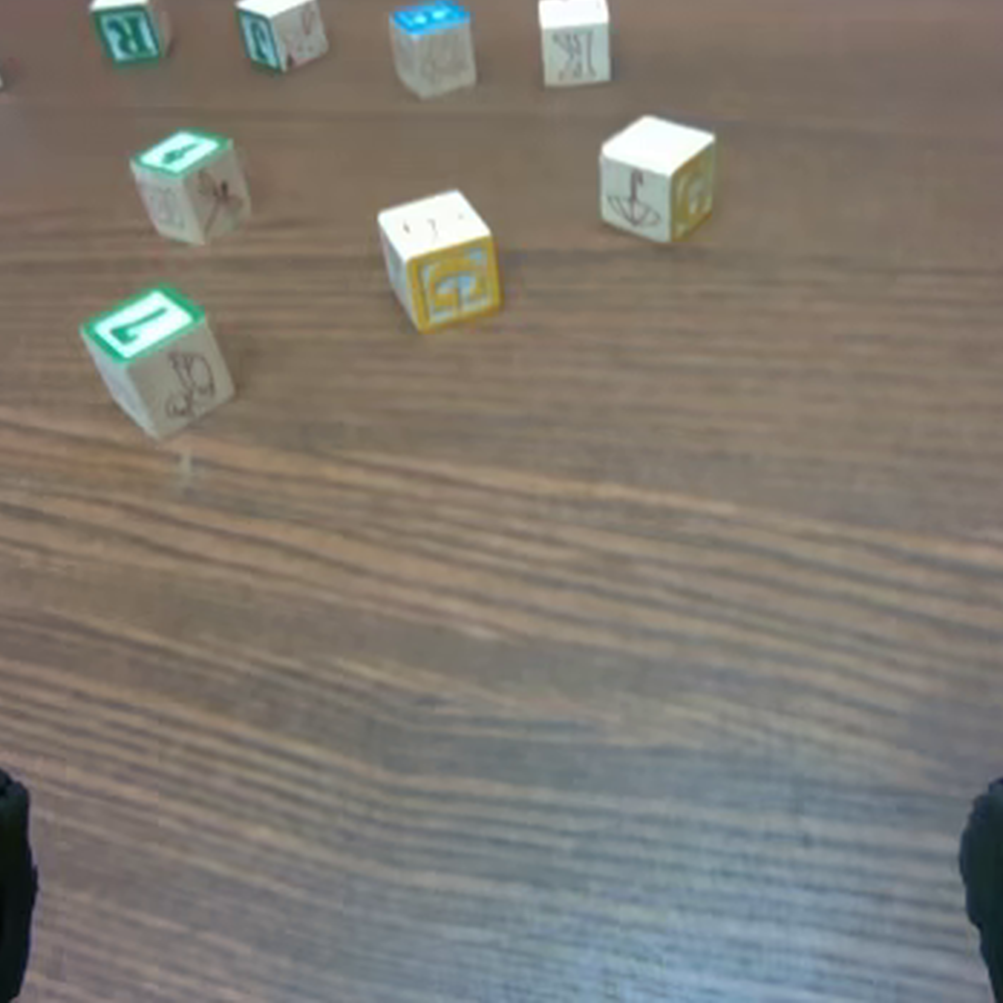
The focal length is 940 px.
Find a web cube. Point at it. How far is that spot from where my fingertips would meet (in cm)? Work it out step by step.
Where the fingertips would meet: pixel (517, 823), depth ≈ 9.5 cm
Web cube: pixel (433, 234), depth ≈ 29.8 cm
Ahead = object depth − fingertip depth = 29.8 − 9.5 = 20.3 cm
Right of the fingertips ≈ -2.7 cm
Down from the fingertips ≈ -11.3 cm
Total distance = √(ahead² + right² + down²) = √(20.3² + (-2.7)² + (-11.3)²) = 23.4 cm
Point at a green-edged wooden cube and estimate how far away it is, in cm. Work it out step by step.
Position in the image: (191, 177)
Opposite edges: (172, 137), (216, 235)
Size in pixels = √((216 − 172)² + (235 − 137)²) = 107 px
Physical size ≈ 4.0 cm
Depth = focal length × physical size / size in pixels = 940 × 4.0 / 107 = 35.1 cm
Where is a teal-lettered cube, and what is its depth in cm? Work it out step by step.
Position in the image: (154, 344)
Opposite edges: (126, 300), (195, 420)
Size in pixels = √((195 − 126)² + (420 − 300)²) = 138 px
Physical size ≈ 4.1 cm
Depth = focal length × physical size / size in pixels = 940 × 4.1 / 138 = 27.9 cm
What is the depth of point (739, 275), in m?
0.319
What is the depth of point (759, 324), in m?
0.299
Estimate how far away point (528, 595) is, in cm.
23.4
